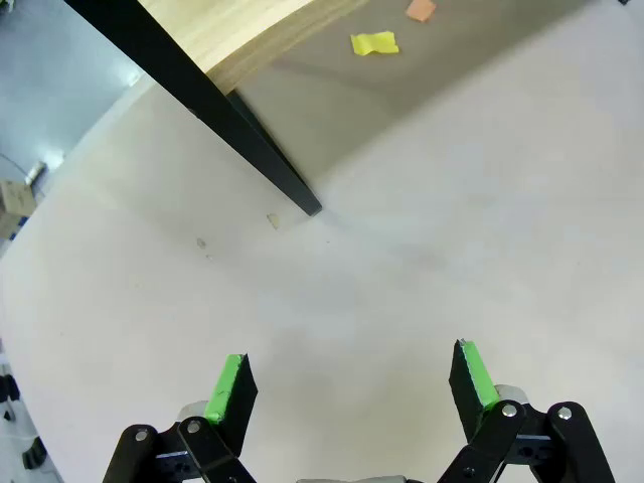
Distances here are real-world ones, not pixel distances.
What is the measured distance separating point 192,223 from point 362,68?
0.588 feet

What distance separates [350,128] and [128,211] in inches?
7.79

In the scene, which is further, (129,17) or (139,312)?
(139,312)

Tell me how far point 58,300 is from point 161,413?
6.15 inches

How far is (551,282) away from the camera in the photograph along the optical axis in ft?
0.704

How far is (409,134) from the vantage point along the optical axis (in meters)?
0.248

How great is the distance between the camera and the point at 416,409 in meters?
0.222

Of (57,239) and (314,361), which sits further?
(57,239)

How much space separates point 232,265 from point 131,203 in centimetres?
11.5

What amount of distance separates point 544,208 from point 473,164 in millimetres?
60

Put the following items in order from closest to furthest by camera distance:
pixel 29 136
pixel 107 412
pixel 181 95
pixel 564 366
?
pixel 181 95
pixel 564 366
pixel 107 412
pixel 29 136

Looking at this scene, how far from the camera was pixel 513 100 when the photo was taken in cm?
23.5

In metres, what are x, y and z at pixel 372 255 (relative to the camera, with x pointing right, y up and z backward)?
(0.034, -0.005, -0.241)

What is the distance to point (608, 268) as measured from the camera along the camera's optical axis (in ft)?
0.676

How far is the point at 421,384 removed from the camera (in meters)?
0.223

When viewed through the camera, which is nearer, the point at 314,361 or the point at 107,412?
the point at 314,361

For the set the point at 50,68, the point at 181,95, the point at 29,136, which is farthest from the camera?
the point at 29,136

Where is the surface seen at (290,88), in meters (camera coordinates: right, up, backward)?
(-0.025, 0.126, -0.271)

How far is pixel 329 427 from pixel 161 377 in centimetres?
13.7

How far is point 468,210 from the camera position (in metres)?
0.232

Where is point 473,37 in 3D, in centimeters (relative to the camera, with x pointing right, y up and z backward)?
(12.4, 17.2, -24.8)

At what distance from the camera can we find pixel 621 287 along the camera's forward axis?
0.202m

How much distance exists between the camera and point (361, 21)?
268 mm
